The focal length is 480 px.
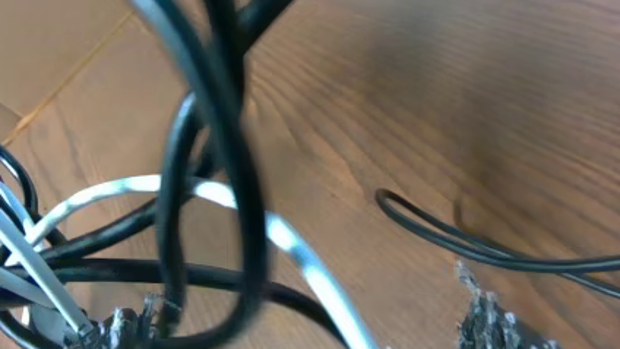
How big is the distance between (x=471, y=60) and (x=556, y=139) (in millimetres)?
97

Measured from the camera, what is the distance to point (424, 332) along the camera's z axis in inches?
10.34

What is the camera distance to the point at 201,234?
40.6 cm

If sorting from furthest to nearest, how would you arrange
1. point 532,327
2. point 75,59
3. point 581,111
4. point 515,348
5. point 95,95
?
1. point 75,59
2. point 95,95
3. point 581,111
4. point 532,327
5. point 515,348

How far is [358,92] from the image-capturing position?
1.312 feet

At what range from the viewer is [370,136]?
365 millimetres

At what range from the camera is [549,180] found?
274 millimetres

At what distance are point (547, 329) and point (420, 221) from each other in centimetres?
9.5

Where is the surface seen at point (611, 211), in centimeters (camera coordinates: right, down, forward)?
(15.5, 1.9, 24.8)

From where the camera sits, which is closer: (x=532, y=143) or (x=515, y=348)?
(x=515, y=348)

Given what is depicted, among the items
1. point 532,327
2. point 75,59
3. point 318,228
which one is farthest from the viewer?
point 75,59

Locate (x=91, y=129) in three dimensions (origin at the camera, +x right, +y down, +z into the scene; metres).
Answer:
(-0.307, -0.063, 0.652)

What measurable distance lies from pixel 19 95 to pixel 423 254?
2.598 ft

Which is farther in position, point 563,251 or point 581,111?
point 581,111

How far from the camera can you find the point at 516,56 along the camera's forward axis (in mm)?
334

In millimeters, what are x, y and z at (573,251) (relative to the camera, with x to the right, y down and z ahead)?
(135, 40, 246)

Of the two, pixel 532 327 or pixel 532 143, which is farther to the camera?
pixel 532 143

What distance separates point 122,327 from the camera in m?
0.083

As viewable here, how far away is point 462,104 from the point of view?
33.5 centimetres

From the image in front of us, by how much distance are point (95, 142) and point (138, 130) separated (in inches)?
3.50

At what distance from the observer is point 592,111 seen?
28.2 centimetres

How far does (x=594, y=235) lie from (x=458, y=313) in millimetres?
79

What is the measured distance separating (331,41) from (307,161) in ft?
0.462
